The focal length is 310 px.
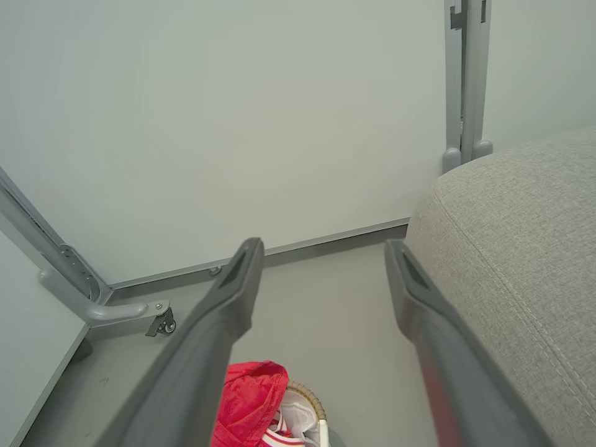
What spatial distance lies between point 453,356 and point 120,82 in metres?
0.700

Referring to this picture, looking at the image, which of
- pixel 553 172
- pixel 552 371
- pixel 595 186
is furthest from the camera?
pixel 553 172

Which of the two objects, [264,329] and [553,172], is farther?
[264,329]

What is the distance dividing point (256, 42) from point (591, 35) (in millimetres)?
633

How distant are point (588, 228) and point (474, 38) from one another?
1.534 ft

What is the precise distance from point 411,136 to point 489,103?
0.168 meters

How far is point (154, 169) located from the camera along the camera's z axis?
2.234ft

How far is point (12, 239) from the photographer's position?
0.635 metres

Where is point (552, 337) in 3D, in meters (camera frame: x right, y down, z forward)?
(0.182, 0.082, 0.204)

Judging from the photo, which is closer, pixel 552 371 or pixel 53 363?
pixel 552 371

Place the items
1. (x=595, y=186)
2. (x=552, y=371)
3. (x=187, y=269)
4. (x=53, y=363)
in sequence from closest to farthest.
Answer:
(x=552, y=371) → (x=595, y=186) → (x=53, y=363) → (x=187, y=269)

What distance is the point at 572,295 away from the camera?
0.210 m

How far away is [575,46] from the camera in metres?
0.533

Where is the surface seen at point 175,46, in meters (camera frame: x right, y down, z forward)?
(-0.219, -0.317, 0.547)

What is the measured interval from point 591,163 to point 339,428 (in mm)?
508

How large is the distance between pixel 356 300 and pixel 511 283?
0.462 meters

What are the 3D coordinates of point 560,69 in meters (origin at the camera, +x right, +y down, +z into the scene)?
(0.521, -0.305, 0.558)

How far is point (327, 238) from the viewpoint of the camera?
794mm

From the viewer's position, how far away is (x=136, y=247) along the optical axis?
2.640 feet

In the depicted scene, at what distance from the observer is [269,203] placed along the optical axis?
734 mm

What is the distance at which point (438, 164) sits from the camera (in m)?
0.674

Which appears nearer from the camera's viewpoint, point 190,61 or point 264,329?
point 190,61

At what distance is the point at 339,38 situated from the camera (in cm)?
54.0
